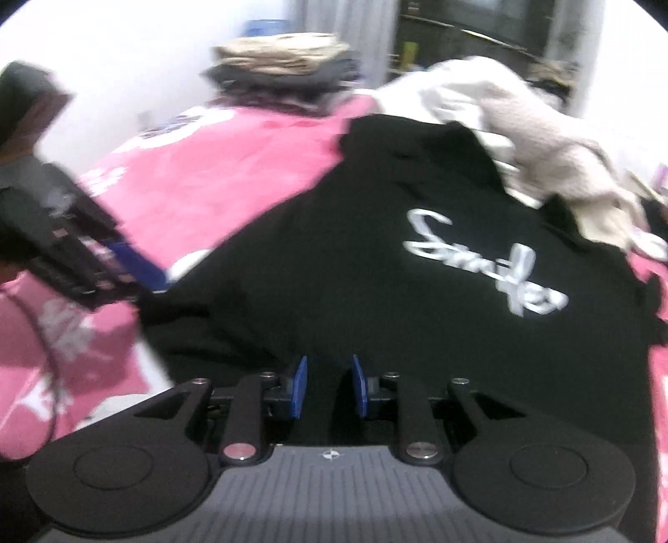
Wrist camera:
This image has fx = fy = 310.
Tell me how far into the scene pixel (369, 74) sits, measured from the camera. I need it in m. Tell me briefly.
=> From the lens, pixel (369, 74) is about 1.353 m away.
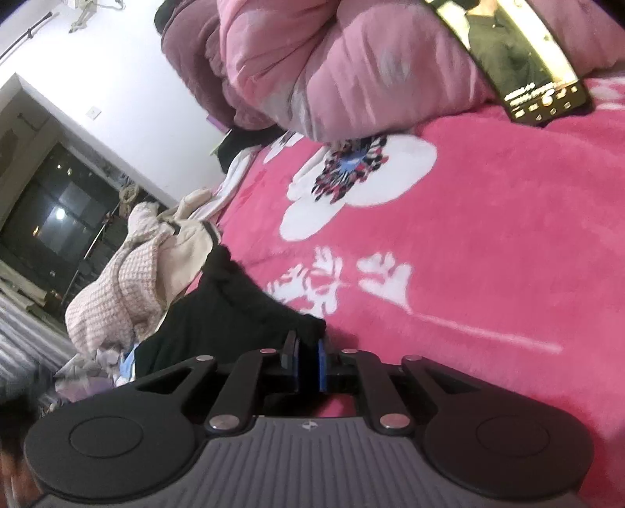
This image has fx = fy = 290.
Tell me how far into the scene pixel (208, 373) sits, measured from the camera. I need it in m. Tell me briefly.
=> From the lens, pixel (208, 373) is about 0.076 m away.
